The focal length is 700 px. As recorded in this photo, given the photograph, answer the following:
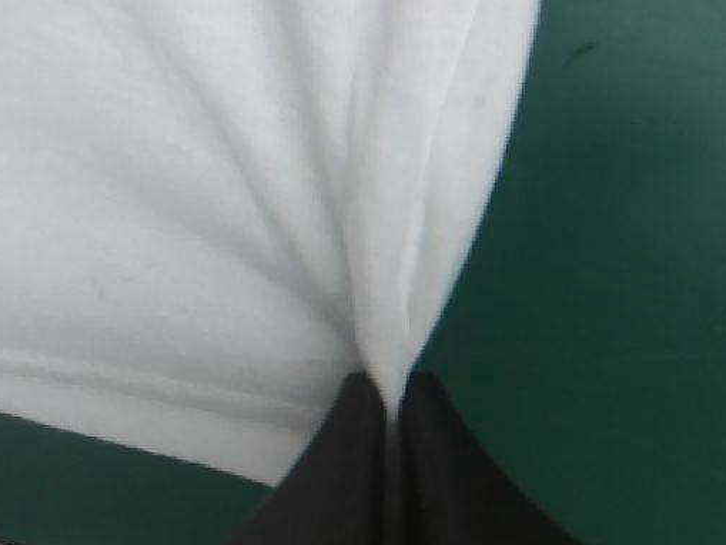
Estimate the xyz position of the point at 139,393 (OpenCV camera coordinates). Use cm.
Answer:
(-5.7, 3.0, 18.3)

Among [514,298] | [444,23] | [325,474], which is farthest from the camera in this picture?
[514,298]

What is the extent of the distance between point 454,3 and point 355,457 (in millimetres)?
81

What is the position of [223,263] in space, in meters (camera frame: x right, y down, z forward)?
(-0.032, -0.002, 0.161)

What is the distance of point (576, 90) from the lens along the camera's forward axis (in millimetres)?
135

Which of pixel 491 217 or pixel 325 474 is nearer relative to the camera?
pixel 325 474

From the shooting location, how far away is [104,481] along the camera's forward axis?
199 mm

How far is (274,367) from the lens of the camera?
0.169m

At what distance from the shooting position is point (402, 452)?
106 mm

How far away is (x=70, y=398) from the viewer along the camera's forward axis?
0.187 m

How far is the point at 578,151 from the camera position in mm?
141

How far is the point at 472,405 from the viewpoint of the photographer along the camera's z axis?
0.570 feet

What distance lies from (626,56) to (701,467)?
0.102 meters

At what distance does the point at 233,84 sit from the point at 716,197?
100 millimetres

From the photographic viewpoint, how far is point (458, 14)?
0.413ft

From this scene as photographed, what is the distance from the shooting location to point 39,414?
19.2 cm

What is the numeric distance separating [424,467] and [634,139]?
0.084 m

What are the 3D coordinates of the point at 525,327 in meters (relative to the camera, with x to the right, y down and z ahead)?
(0.037, 0.013, 0.161)

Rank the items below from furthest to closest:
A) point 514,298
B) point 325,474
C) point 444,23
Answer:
1. point 514,298
2. point 444,23
3. point 325,474

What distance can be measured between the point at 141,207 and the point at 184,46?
0.039 meters

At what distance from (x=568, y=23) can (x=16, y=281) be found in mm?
138

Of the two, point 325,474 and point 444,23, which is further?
point 444,23
